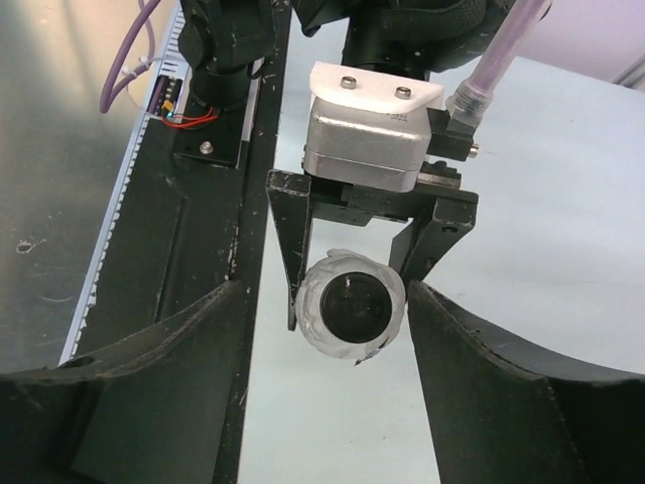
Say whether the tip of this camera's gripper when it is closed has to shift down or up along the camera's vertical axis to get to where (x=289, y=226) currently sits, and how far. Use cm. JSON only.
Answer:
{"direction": "up", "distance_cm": 2.7}

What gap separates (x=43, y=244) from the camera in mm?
366

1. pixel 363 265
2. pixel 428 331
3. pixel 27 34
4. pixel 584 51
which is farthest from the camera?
pixel 584 51

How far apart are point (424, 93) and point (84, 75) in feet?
1.552

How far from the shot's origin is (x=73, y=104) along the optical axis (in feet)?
1.433

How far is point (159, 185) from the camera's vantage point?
0.420 meters

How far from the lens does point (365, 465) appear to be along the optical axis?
1.180 feet

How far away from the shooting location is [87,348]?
338 mm

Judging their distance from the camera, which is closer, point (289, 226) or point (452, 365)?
point (452, 365)

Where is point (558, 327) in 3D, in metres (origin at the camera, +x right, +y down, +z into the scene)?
(0.285, 0.101, 0.480)

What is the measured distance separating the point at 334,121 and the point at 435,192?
0.081 metres

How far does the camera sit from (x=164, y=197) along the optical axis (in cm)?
41.6

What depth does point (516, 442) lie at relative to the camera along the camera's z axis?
65 millimetres

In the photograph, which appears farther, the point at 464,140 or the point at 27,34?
the point at 27,34

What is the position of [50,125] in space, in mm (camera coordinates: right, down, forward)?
(-297, -128, 419)

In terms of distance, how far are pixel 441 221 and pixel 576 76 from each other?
29.39 inches

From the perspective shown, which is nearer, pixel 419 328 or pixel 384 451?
pixel 419 328

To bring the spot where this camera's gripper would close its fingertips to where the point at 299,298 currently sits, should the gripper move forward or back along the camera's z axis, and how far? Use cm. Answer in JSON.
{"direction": "forward", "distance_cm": 5.9}

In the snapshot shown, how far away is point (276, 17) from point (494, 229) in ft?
1.452

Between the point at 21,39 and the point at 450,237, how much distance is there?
1.787 ft

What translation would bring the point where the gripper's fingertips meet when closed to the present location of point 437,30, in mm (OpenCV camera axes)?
(56, -122, 44)

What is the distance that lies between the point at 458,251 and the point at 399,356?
0.158 metres

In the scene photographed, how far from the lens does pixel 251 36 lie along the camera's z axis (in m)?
0.380

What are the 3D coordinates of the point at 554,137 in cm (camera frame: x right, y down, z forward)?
(37.1, -17.4, 63.6)

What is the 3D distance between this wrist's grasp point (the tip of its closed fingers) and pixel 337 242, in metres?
0.304

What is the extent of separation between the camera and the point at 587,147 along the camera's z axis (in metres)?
0.648

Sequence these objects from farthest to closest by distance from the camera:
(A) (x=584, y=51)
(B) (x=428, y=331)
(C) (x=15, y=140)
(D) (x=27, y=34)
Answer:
(A) (x=584, y=51), (D) (x=27, y=34), (C) (x=15, y=140), (B) (x=428, y=331)
